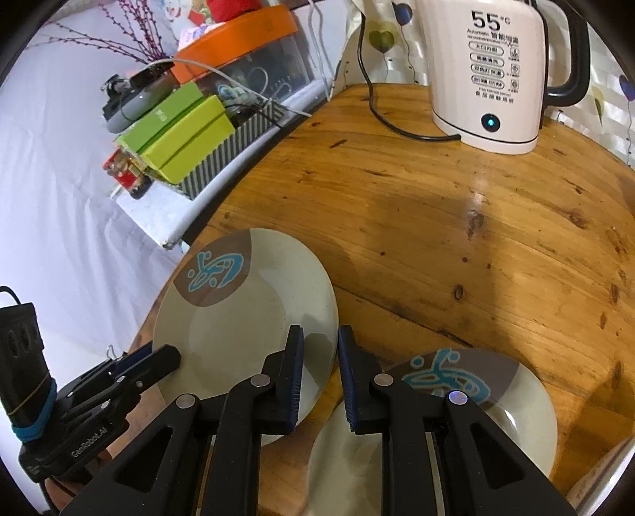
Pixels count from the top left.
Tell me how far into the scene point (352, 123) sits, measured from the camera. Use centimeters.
28.3 cm.
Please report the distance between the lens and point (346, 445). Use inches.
4.3 in.
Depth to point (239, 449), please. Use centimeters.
4.7 cm.
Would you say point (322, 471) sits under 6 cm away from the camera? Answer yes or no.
No.
